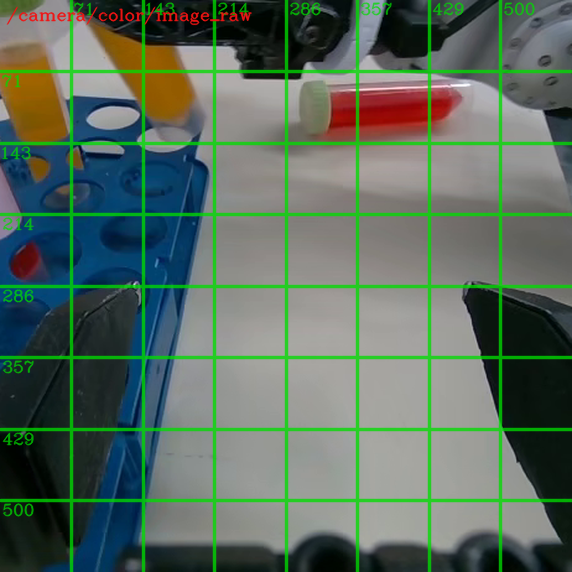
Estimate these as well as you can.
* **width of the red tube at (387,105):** 1.2 in
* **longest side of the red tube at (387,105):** 4.2 in
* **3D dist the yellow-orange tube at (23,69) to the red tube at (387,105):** 8.6 in
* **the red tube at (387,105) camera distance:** 12.7 in
